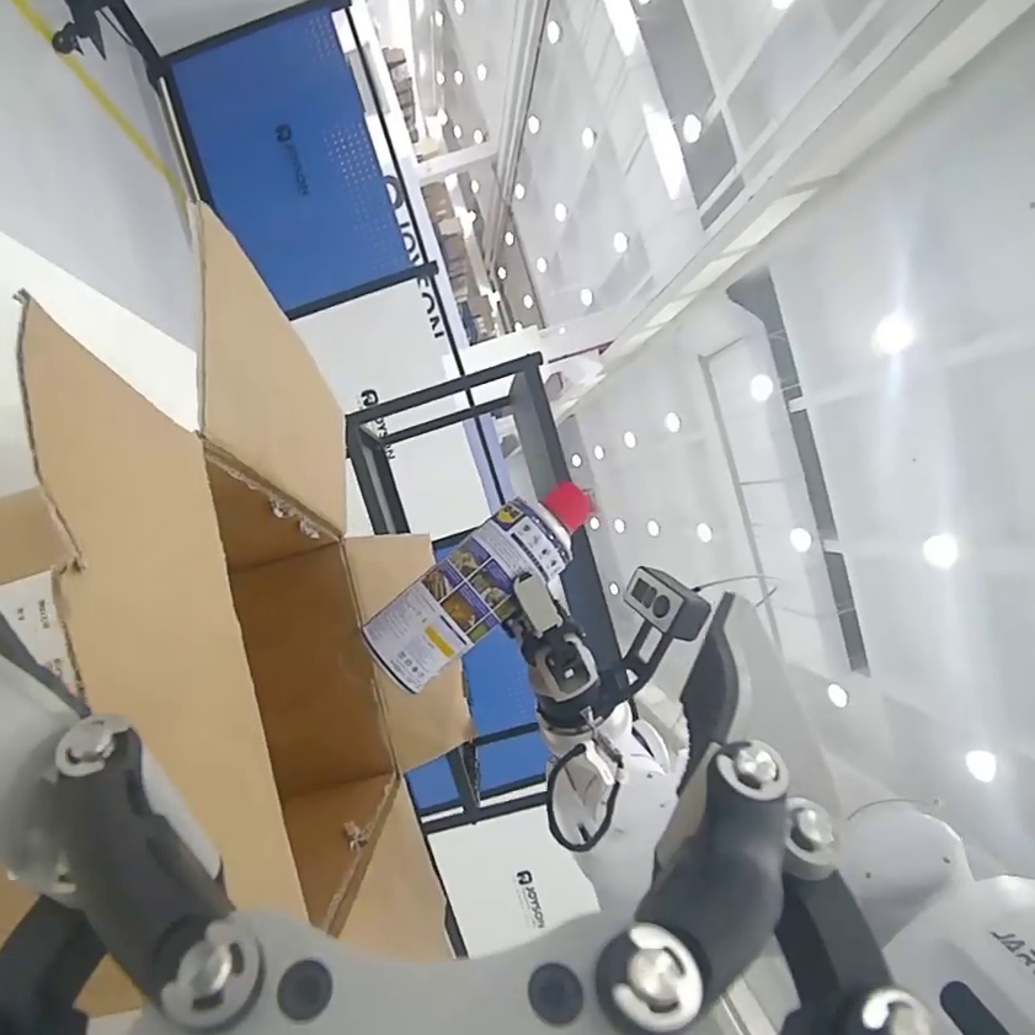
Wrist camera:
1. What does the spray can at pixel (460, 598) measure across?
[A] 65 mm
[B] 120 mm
A
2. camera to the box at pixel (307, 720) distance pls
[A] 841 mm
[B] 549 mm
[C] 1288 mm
B
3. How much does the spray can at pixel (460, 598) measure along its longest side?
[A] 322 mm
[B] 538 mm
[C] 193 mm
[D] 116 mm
C
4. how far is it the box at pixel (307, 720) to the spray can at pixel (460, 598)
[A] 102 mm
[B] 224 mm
B
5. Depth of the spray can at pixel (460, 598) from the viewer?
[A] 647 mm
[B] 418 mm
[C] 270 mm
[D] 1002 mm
B
